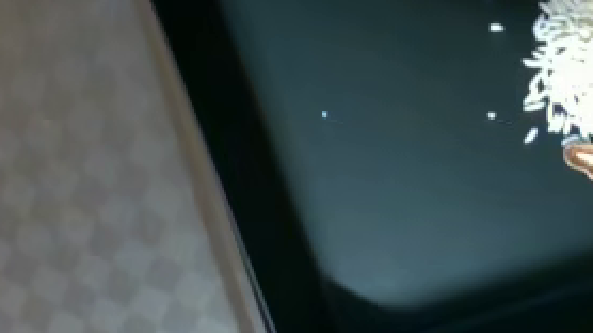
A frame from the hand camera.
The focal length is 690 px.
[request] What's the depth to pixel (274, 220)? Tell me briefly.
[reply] Maybe 9.2 in.
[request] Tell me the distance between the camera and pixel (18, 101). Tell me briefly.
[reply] Around 10.3 in.
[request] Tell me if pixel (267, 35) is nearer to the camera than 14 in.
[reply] Yes
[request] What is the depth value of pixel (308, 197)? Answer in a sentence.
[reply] It's 9.5 in away.
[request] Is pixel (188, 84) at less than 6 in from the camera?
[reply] No
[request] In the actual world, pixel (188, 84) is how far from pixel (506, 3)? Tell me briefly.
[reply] Straight line: 4.2 in.
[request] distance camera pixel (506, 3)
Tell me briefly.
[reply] Maybe 8.8 in.
